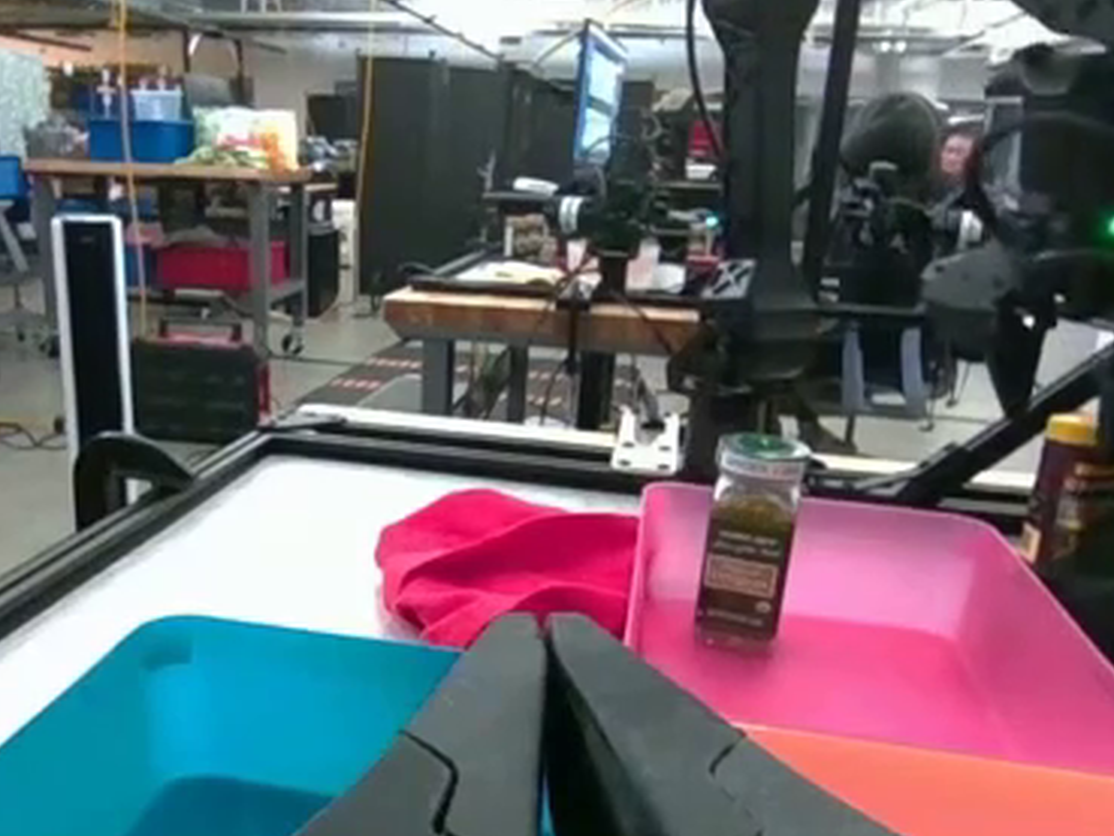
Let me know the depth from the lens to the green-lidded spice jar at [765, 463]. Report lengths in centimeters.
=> Close to 48.3 centimeters.
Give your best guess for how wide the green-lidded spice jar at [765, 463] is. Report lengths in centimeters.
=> I'd put it at 4.3 centimeters.
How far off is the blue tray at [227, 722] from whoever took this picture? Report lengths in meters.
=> 0.408 meters from the camera.
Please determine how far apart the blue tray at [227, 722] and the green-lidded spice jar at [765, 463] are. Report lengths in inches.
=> Around 11.1 inches.
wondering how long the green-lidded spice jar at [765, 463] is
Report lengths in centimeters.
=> About 11.2 centimeters.
